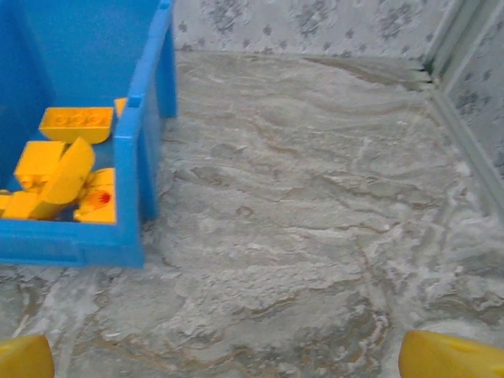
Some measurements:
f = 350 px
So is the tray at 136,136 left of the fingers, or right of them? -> left
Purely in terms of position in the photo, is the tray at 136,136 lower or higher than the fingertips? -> Higher
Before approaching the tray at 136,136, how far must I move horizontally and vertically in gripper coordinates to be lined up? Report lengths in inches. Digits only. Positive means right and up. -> -2.0, 1.1
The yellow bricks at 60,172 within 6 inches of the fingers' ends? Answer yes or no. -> No
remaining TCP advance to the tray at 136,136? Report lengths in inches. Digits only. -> 5.3
